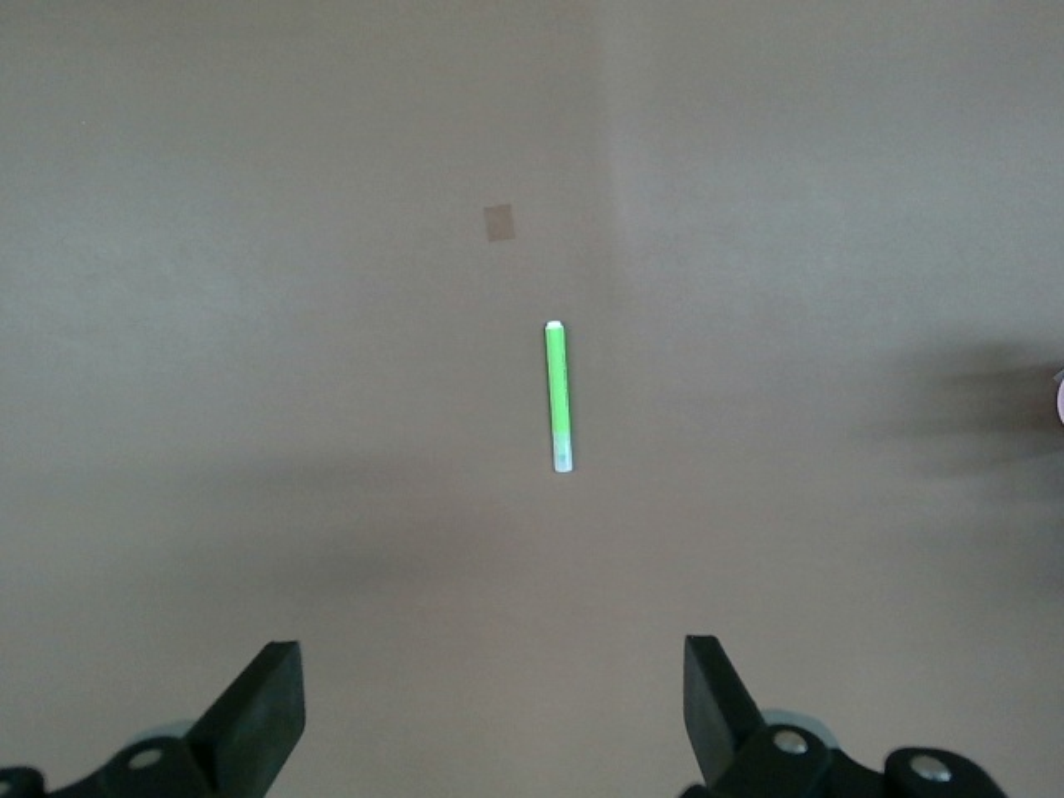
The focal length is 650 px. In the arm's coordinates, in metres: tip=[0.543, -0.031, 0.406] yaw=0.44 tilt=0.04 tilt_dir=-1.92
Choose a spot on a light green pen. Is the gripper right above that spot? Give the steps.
Light green pen: at (556, 333)
Going straight down, the gripper lands at: (539, 421)
Gap right in the image ~ 0.016 m
Gap up in the image ~ 0.078 m
Image right, in the arm's axes = (cos(yaw), sin(yaw)) = (cos(0.44), sin(0.44)) = (0.905, 0.426)
Image up, in the arm's axes = (-sin(yaw), cos(yaw)) = (-0.426, 0.905)
Move = gap right * image right + gap up * image up = 0.016 * (0.905, 0.426) + 0.078 * (-0.426, 0.905) = (-0.019, 0.077) m
New position = tip + move = (0.543, -0.031) + (-0.019, 0.077) = (0.524, 0.046) m
Distance to move = sqrt((-0.019)**2 + 0.077**2) = 0.079 m
Lined up (within 0.02 m)? 0.079 >= 0.02, so no
